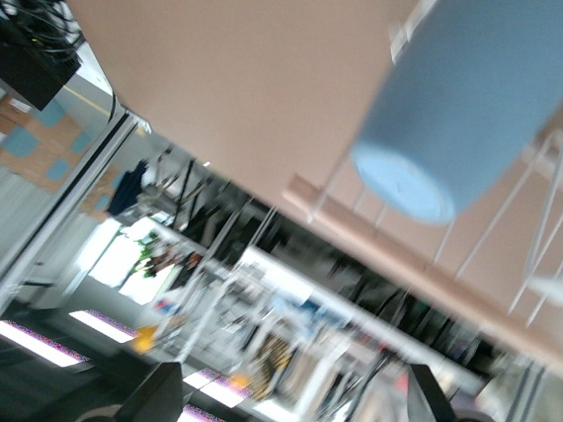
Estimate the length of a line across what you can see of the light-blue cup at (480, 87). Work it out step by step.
True size ≈ 6.6 cm
Edge pixels: (412, 37), (538, 129)
Size in pixels = √((538 − 412)² + (129 − 37)²) = 156 px
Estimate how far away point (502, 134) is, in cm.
14.7
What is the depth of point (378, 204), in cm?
57.5
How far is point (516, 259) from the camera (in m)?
0.510
